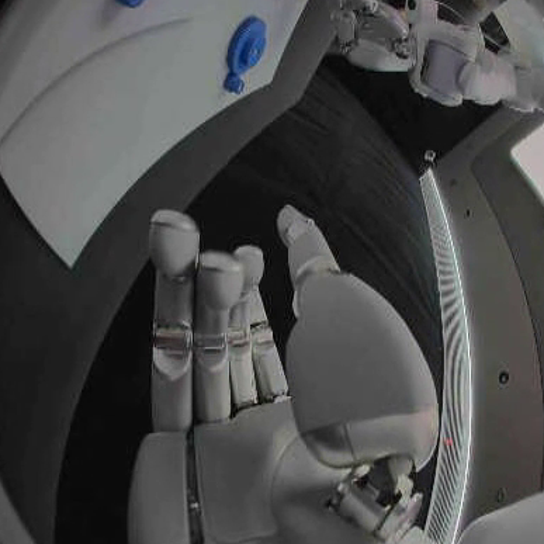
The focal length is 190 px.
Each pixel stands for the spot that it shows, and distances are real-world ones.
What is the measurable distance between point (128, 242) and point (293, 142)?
1.14 metres

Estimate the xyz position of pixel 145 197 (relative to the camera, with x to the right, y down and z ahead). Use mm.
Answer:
(-152, -73, 196)

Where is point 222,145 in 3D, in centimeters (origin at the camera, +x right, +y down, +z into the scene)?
(-9.5, -19.2, 32.9)

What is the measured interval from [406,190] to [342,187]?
4.212ft

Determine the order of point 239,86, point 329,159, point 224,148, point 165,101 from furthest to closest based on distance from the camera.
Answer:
point 329,159 → point 224,148 → point 239,86 → point 165,101

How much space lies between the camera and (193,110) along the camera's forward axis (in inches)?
7.02

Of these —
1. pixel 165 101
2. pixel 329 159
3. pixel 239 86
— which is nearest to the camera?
pixel 165 101

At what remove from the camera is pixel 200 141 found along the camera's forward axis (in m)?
0.24

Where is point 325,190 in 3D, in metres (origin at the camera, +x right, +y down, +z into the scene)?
(0.314, -0.398, 1.078)

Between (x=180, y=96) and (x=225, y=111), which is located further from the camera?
(x=225, y=111)

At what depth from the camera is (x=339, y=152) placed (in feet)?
4.35

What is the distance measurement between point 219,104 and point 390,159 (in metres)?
2.38

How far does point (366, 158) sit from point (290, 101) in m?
1.31

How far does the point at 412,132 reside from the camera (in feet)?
6.42

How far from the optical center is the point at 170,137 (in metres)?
0.17

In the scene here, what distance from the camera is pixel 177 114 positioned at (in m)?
0.16

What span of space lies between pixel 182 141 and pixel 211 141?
0.279 feet

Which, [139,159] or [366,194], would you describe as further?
[366,194]

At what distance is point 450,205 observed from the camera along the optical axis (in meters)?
1.61

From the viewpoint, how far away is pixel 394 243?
1244mm

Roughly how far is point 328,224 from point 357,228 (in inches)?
9.86

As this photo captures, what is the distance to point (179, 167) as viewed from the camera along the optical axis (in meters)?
0.23

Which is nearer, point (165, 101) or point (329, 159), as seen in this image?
point (165, 101)
